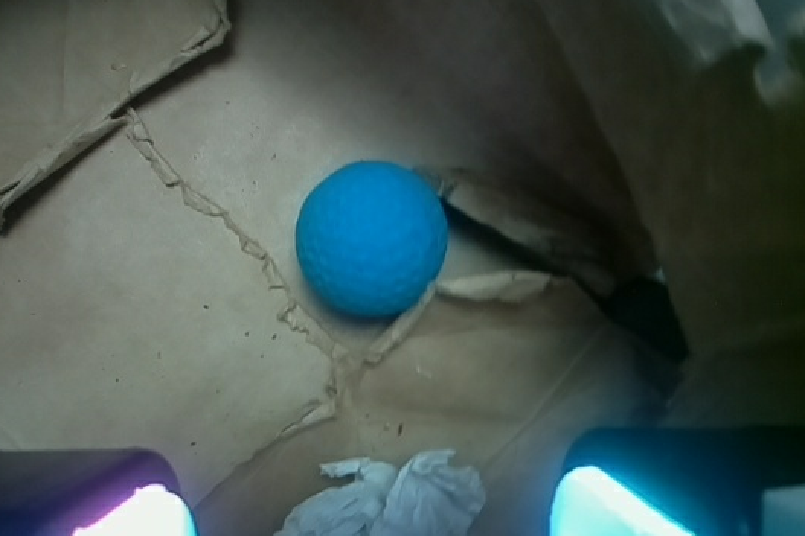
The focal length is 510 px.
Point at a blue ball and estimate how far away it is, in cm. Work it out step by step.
Position in the image: (372, 227)
Endpoints: (317, 293), (426, 184)
Size in the image = √((426 − 317)² + (293 − 184)²) = 154 px
Actual size ≈ 3.8 cm
Depth = focal length × actual size ÷ size in the image = 510 × 3.8 ÷ 154 = 12.6 cm
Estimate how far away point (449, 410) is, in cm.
14.7
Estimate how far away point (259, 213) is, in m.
0.15
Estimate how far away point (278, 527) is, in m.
0.14
